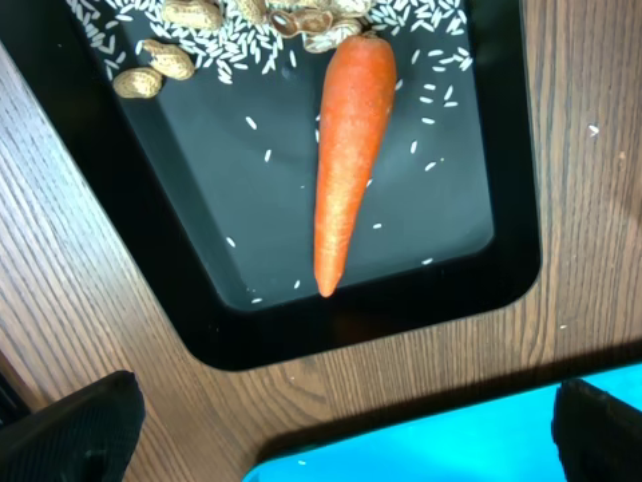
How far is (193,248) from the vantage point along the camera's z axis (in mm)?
245

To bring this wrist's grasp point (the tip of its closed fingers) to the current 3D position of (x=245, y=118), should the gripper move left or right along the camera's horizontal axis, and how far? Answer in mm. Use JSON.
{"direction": "left", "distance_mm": 41}

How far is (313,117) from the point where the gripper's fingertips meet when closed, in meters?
0.15

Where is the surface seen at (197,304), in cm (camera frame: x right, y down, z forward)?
(-6.8, 3.5, 24.6)

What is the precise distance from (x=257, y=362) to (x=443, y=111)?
161 mm

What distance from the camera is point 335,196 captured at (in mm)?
207

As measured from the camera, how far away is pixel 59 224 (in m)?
0.25

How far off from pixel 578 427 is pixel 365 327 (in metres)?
0.15

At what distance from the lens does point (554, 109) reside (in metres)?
0.21

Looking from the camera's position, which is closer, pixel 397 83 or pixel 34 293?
pixel 397 83

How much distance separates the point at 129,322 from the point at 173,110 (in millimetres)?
139

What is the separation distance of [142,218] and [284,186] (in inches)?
2.78

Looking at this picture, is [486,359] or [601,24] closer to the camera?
[601,24]

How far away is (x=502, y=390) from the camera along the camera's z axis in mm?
302

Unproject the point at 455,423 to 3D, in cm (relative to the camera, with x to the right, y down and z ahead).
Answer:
(9.9, 13.5, 31.3)

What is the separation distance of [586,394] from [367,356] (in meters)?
0.21

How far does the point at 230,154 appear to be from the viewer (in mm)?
221

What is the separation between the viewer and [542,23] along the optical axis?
192 millimetres

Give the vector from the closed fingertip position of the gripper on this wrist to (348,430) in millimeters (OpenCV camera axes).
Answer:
(16, 107, 228)

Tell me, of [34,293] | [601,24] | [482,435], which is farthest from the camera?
[482,435]

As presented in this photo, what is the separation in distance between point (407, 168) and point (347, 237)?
0.05 meters

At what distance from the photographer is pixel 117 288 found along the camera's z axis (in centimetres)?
26.5

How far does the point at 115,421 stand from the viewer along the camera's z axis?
88 mm

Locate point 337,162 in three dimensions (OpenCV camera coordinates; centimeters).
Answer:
(0.8, -3.5, 19.7)

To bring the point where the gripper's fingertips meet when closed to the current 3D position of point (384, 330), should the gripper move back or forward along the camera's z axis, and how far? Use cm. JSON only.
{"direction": "forward", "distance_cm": 13.3}

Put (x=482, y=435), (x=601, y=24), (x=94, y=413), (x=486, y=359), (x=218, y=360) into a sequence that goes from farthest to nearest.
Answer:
1. (x=482, y=435)
2. (x=486, y=359)
3. (x=218, y=360)
4. (x=601, y=24)
5. (x=94, y=413)
